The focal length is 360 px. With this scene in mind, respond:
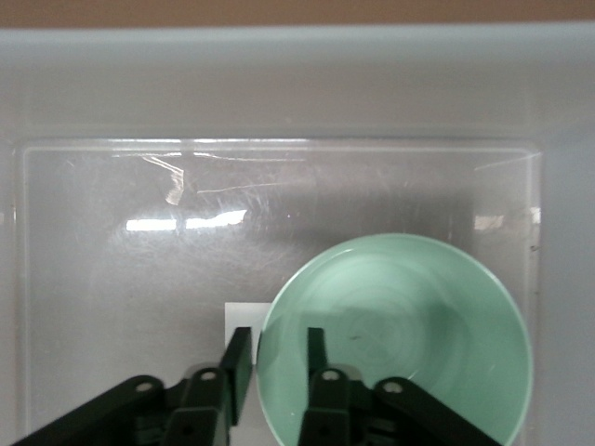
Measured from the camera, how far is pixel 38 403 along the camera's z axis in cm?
21.4

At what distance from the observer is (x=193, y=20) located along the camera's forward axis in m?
0.209

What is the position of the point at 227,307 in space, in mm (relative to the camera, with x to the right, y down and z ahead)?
(-43, 47, 211)

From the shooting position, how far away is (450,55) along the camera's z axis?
0.114 meters

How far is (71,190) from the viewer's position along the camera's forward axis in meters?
0.212

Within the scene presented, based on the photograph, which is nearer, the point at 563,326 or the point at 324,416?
the point at 324,416

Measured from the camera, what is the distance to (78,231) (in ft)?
0.697

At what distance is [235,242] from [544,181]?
180 mm

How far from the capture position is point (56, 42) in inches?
4.13

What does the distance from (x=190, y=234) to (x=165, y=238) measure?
0.015 meters

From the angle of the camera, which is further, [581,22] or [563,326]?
[563,326]

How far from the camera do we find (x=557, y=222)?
0.195 meters

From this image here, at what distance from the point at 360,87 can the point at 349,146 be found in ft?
0.222

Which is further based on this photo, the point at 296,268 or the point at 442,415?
the point at 296,268

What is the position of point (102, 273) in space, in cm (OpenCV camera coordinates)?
(-11.7, 2.8, 21.2)

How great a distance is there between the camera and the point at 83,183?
8.33 inches

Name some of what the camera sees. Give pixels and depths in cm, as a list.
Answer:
- white sticker (240, 317): 21.0 cm
